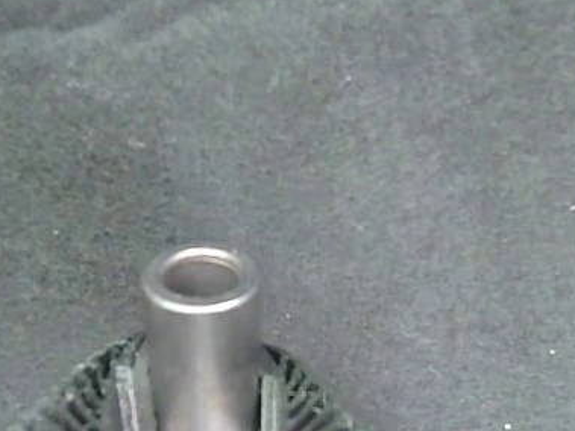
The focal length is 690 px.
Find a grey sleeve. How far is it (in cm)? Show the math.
Position in the image: (201, 343)
Opposite edges: (148, 366), (266, 352)
Size in pixels = √((266 − 148)² + (366 − 352)²) = 119 px
Actual size ≈ 2.0 cm
Distance from the camera = focal length × actual size ÷ size in pixels = 690 × 2.0 ÷ 119 = 11.6 cm
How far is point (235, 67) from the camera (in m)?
0.128
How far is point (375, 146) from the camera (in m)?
0.132
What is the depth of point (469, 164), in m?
0.132
